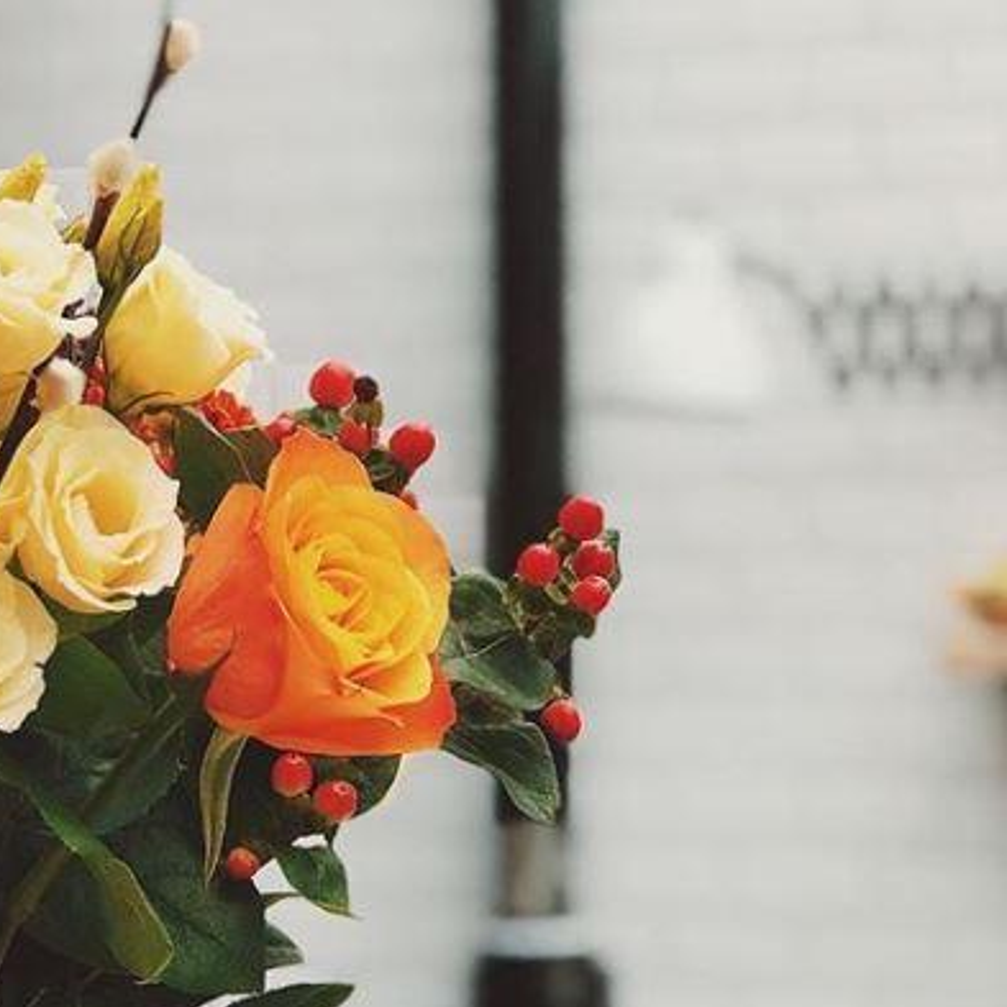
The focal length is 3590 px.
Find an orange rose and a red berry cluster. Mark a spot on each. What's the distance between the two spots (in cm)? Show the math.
Orange rose: at (319, 611), depth ≈ 81.6 cm
Red berry cluster: at (360, 426), depth ≈ 89.0 cm
Offset across the image ≈ 4.9 cm
Depth offset = 89.0 − 81.6 = 7.4 cm
Straight-line distance = √(offset across the image² + depth offset²) = √(4.9² + 7.4²) = 8.9 cm
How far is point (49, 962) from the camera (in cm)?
90.7
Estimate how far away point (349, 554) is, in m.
0.83
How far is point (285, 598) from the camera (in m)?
0.82
